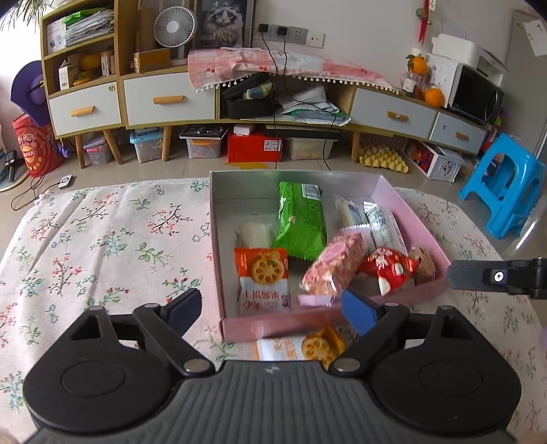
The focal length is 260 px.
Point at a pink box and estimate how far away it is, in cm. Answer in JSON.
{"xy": [242, 196], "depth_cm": 33.2}
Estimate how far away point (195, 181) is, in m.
0.358
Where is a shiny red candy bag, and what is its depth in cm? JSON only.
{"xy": [390, 265], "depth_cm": 21.1}
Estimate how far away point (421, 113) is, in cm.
96.2
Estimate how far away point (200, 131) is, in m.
0.955
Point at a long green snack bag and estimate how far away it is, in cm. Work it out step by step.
Position in the image: (301, 233)
Opposite edges: (278, 219), (324, 223)
Apparent size = sqrt((324 - 278)**2 + (223 - 219)**2) = 46 px
True size ~ 4.8 cm
Distance = focal length * true size / apparent size = 260 * 4.8 / 46 = 27.1 cm
